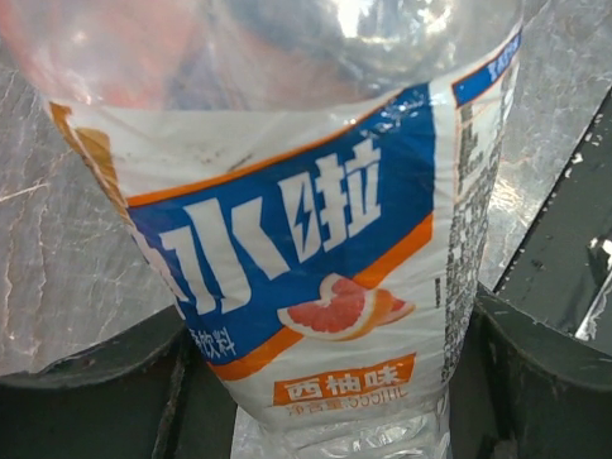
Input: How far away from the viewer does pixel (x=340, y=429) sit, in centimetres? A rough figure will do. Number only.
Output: 10
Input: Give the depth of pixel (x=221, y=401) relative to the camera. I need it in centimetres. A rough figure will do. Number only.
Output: 11
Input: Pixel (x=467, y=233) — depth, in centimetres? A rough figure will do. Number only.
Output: 7
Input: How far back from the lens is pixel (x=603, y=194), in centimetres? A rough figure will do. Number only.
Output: 32
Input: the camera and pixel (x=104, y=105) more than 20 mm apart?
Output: yes
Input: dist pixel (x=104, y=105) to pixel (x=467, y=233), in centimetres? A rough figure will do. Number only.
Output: 5
